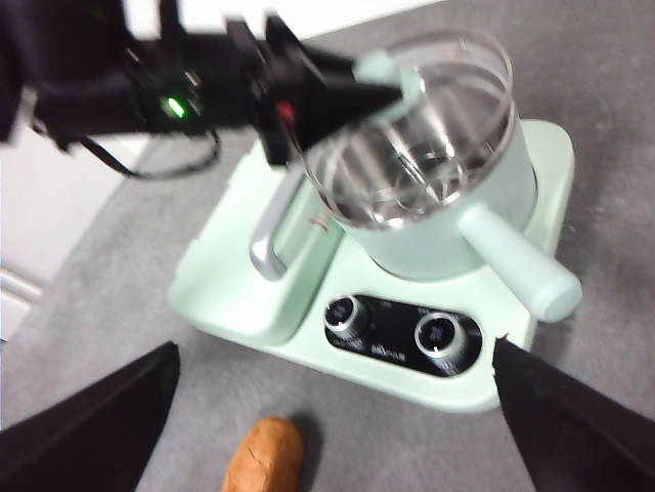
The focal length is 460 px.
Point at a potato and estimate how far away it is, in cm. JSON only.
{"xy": [264, 465], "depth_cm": 36.6}
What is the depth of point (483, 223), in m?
0.295
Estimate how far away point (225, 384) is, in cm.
49.3
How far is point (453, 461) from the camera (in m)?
0.341
